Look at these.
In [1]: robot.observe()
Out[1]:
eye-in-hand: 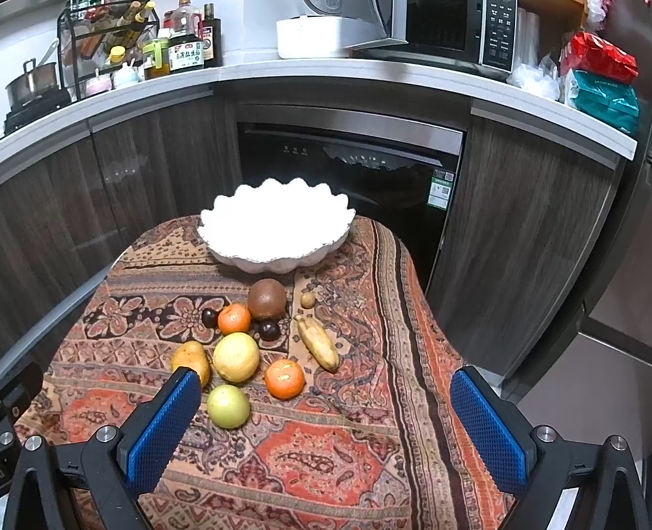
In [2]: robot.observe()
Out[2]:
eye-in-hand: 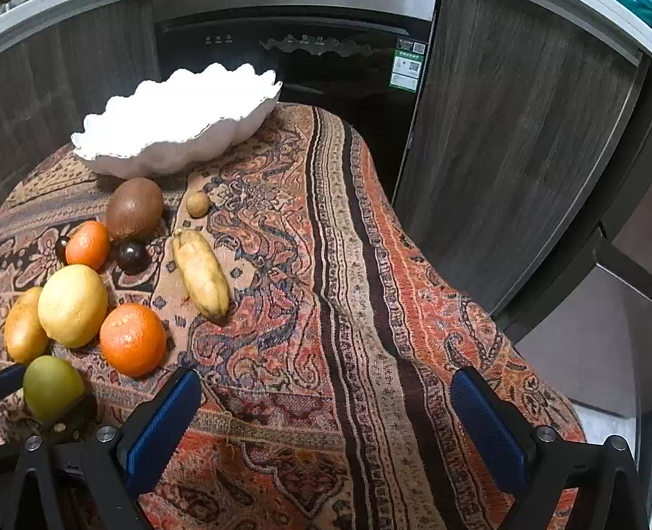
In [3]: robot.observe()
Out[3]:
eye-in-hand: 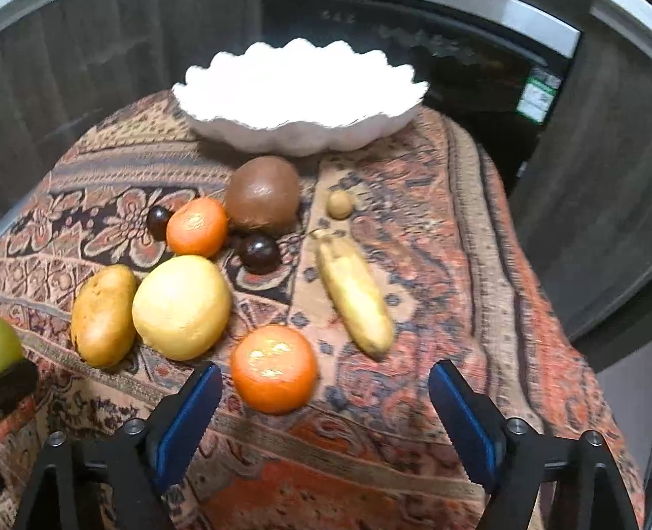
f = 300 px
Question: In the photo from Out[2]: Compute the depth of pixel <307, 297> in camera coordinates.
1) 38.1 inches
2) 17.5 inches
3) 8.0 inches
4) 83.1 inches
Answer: 3

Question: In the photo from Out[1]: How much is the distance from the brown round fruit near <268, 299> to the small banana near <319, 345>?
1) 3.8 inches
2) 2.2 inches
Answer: 1

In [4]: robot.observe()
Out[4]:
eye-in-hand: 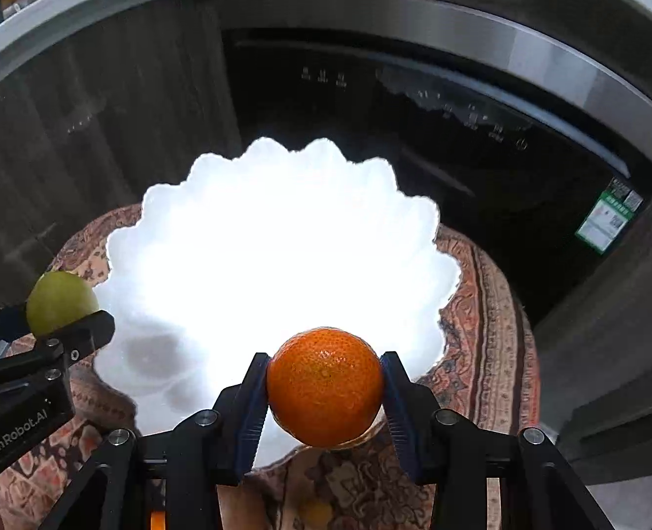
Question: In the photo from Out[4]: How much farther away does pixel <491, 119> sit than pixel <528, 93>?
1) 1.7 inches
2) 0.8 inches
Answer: 1

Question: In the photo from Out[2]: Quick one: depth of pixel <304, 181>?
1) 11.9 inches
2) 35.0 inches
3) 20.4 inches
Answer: 1

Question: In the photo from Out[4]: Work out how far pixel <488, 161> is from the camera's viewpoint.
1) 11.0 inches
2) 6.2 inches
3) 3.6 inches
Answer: 1

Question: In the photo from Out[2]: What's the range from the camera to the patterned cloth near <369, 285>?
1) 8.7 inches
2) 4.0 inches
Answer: 1

